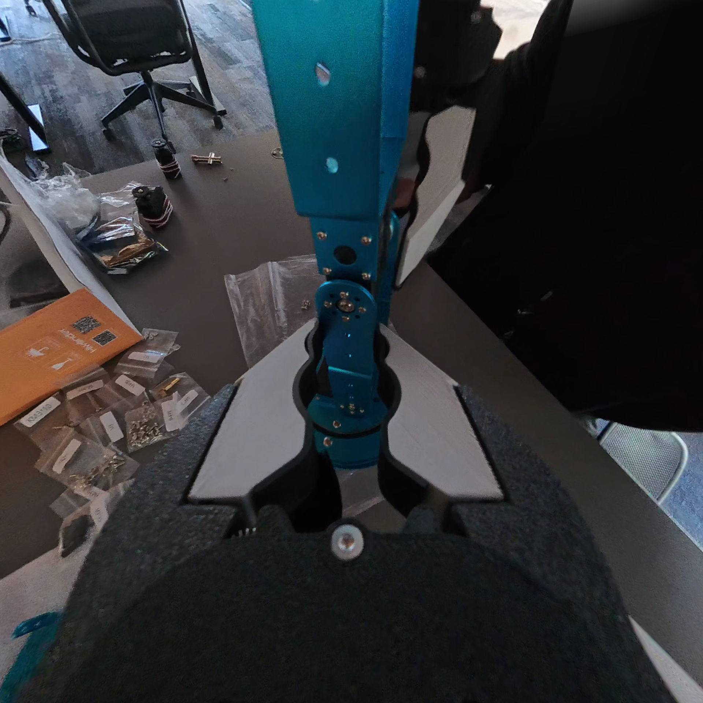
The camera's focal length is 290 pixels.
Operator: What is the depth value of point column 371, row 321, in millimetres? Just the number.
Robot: 122
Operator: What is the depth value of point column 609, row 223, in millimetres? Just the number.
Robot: 268
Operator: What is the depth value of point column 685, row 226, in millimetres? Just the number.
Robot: 230
